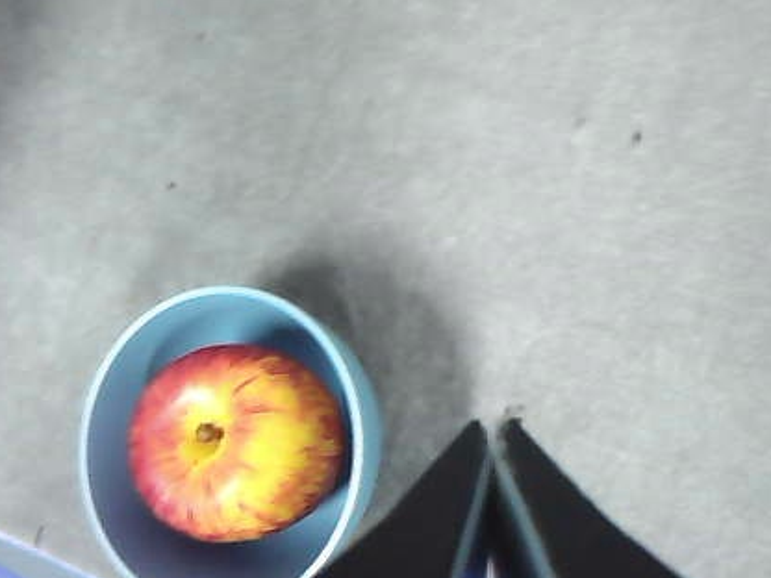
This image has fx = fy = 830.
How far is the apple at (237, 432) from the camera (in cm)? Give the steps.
Physical size ≈ 7.1 cm
Edges: (237, 345), (237, 540)
Apparent size = 540 - 345 = 195 px
Depth = focal length * physical size / apparent size = 830 * 7.1 / 195 = 30.2 cm
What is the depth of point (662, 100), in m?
0.333
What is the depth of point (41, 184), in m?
0.424
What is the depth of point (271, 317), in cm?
34.7
